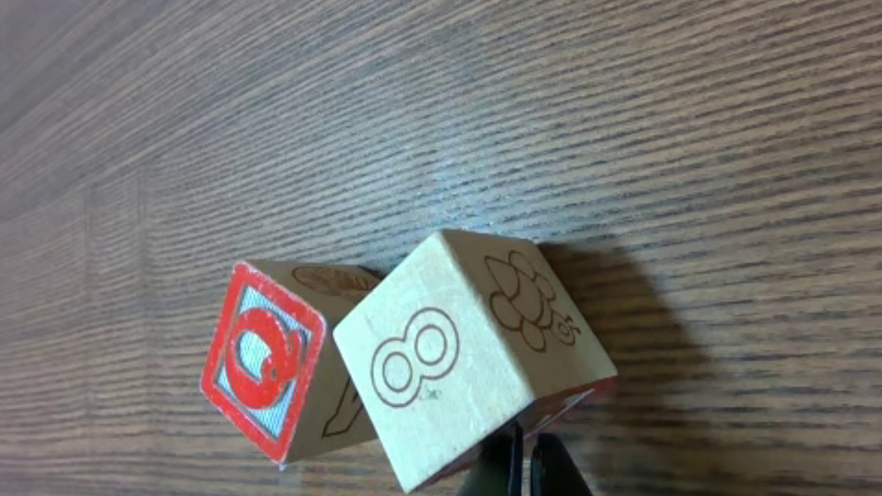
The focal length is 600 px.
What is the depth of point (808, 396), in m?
0.09
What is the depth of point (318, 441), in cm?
11.1
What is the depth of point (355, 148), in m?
0.14
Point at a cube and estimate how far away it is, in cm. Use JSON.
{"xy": [476, 354], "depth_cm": 8.6}
